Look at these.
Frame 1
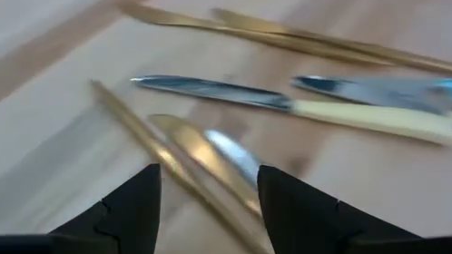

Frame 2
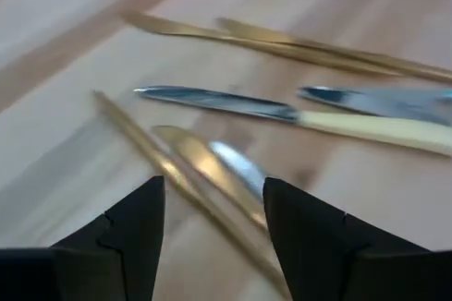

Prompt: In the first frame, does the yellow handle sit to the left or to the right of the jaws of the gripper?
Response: right

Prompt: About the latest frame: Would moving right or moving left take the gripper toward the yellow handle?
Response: right

